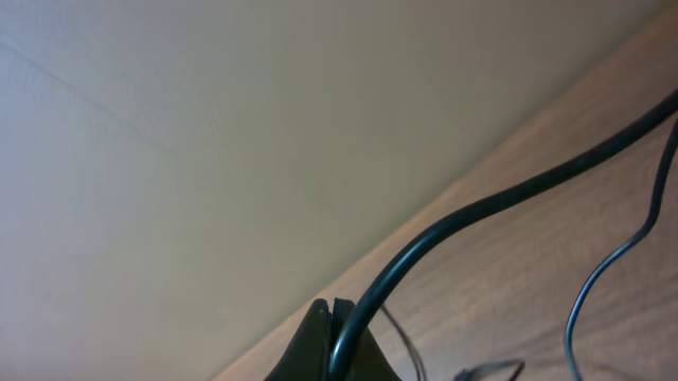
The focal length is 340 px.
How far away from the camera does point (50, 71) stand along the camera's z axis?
1.202ft

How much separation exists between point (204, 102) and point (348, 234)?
0.269m

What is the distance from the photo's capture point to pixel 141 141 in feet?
1.369

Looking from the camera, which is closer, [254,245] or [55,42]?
[55,42]

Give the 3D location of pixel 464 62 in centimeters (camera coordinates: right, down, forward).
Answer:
(14.3, -14.0, 37.8)

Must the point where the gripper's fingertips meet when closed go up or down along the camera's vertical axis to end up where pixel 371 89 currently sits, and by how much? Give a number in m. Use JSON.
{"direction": "up", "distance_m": 0.149}

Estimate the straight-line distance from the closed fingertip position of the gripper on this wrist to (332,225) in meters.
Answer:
0.413

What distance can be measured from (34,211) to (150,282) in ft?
0.624

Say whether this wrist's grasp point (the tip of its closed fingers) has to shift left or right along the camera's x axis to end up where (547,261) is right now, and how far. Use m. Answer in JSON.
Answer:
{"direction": "right", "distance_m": 0.190}

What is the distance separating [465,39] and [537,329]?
289 millimetres

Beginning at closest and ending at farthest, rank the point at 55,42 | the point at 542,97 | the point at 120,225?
the point at 55,42
the point at 542,97
the point at 120,225

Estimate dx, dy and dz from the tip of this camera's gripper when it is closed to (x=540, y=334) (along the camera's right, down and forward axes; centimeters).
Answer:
(16.8, 8.4, 18.4)

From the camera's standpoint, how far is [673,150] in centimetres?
27.3

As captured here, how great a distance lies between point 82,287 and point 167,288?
0.140 metres

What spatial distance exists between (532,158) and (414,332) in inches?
9.18

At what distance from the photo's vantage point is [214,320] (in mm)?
629

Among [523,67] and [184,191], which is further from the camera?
[184,191]

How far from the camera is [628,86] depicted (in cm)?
33.1

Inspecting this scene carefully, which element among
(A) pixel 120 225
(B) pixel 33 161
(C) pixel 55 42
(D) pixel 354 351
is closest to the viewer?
(D) pixel 354 351

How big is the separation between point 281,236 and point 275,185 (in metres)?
0.092

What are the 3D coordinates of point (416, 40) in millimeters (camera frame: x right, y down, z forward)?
(86, -158, 362)

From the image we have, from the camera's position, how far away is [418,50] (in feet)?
1.205

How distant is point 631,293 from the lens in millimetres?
246

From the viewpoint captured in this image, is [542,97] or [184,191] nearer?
[542,97]

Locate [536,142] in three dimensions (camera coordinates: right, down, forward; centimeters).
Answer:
(22.6, -5.4, 38.4)

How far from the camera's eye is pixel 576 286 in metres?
0.276

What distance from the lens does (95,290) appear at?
56.9cm
